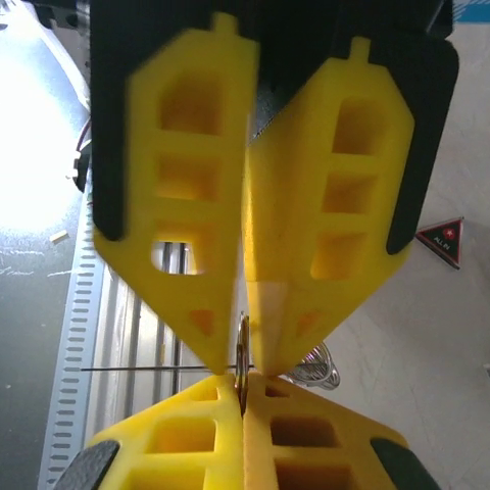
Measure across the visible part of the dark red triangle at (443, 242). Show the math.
Real size ≈ 4.7 cm
Edges: (420, 241), (459, 243)
Size in pixels = √((459 − 420)² + (243 − 241)²) = 39 px
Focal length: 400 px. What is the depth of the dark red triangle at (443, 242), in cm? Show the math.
Depth = focal length × real size ÷ size in pixels = 400 × 4.7 ÷ 39 = 48.2 cm
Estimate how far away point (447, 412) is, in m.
0.426
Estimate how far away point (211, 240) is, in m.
0.074
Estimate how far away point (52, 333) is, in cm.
45.7
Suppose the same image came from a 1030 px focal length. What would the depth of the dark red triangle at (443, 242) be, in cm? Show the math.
Depth = focal length × real size ÷ size in pixels = 1030 × 4.7 ÷ 39 = 124.1 cm
